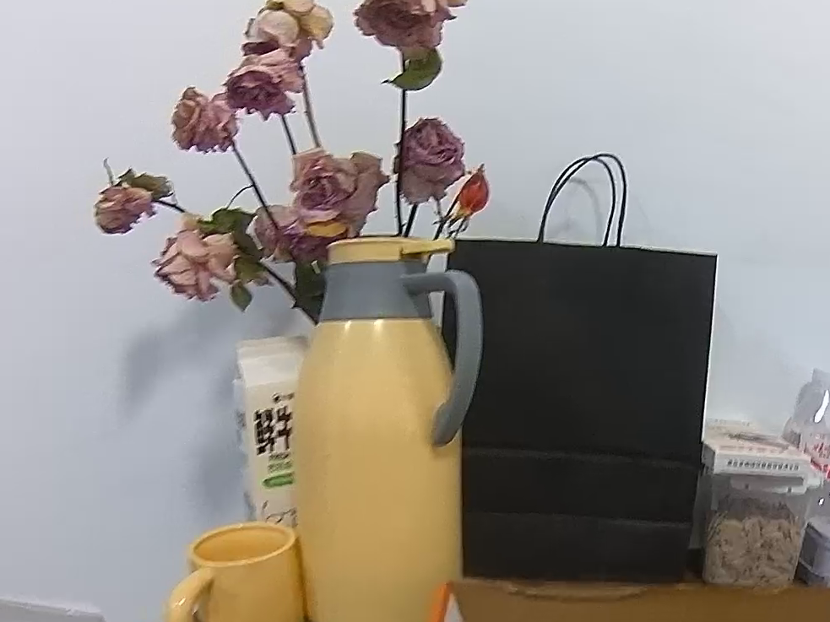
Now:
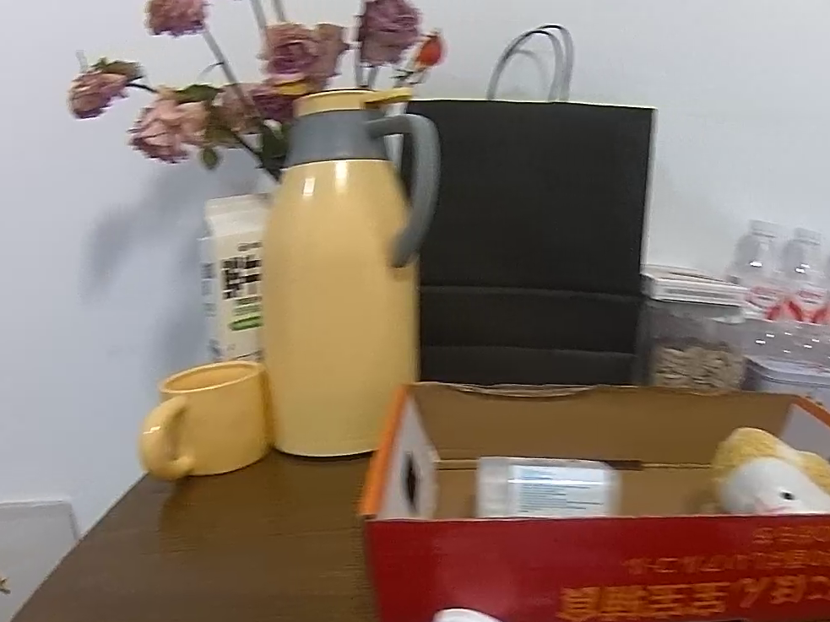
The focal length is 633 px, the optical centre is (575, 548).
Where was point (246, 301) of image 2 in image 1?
[280, 457]
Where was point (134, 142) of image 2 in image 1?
[159, 275]
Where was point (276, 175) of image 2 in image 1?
[312, 318]
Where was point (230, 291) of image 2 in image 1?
[263, 445]
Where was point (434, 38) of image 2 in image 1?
[477, 176]
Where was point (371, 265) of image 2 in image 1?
[411, 440]
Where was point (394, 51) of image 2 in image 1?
[436, 186]
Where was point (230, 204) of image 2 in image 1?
[263, 347]
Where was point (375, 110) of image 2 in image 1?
[415, 262]
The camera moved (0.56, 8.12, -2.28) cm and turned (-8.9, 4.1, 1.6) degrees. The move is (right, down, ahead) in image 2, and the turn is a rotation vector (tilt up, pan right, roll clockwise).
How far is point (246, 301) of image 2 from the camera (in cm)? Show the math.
Same point in image 1: (280, 457)
Lens distortion: too large to triangulate
Estimated depth ~ 50.2 cm
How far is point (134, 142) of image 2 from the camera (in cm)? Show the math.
Same point in image 1: (159, 275)
Lens distortion: too large to triangulate
Estimated depth ~ 36.1 cm
